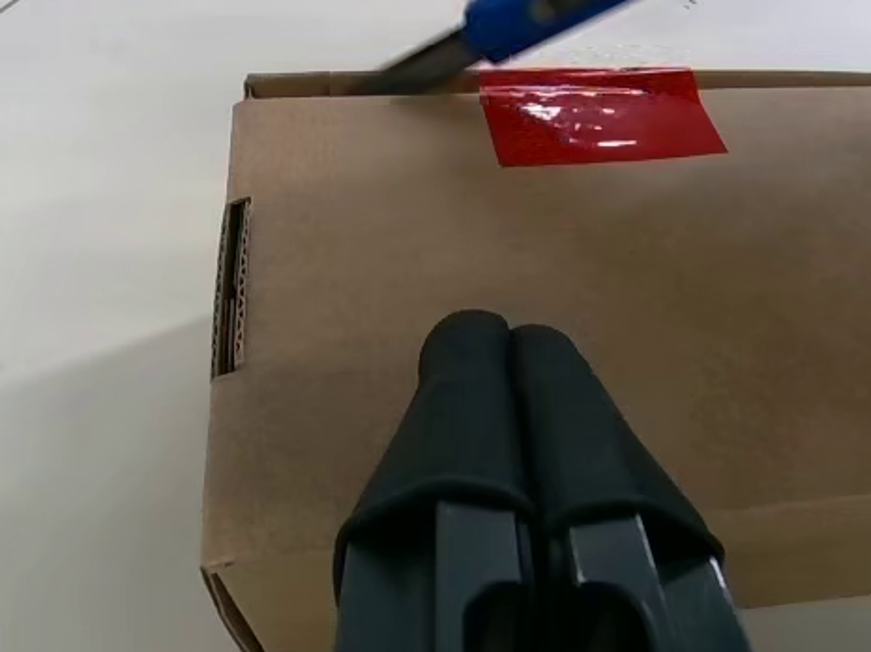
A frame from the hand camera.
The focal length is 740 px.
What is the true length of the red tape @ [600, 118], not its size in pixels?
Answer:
4 centimeters.
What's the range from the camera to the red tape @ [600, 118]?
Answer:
The depth is 14 centimeters.
